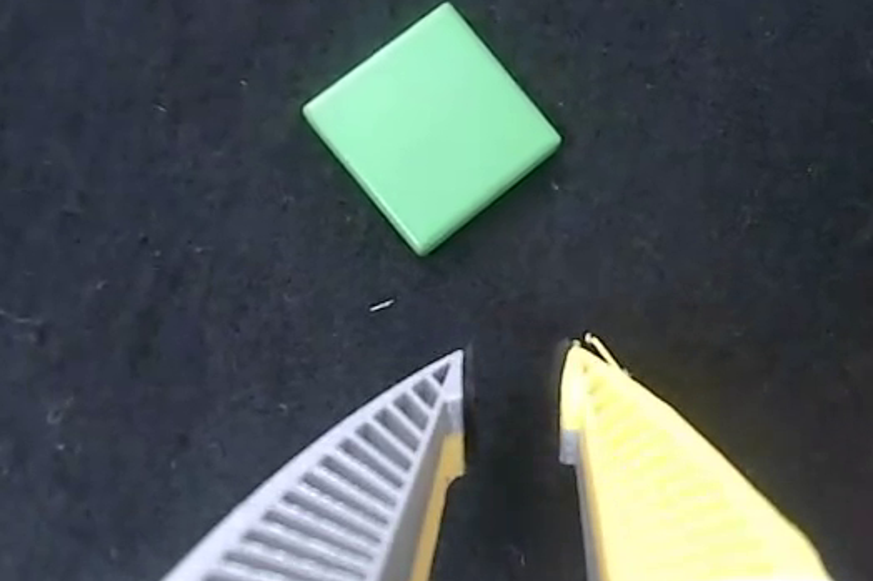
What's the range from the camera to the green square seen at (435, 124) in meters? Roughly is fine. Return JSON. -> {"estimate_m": 0.14}
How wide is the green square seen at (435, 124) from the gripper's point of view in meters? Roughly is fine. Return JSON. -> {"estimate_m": 0.03}
